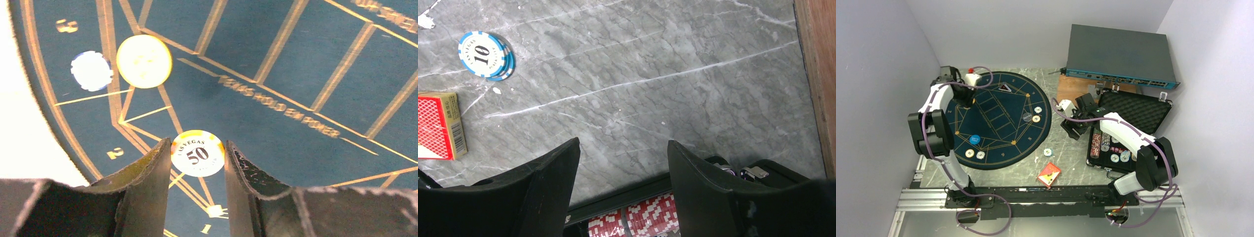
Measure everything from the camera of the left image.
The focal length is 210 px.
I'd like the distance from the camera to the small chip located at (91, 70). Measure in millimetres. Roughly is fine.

Roughly 221 mm

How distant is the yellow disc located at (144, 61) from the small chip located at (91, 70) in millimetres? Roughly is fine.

Roughly 61 mm

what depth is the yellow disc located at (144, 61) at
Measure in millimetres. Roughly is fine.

Roughly 208 mm

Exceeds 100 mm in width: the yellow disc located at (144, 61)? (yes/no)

No

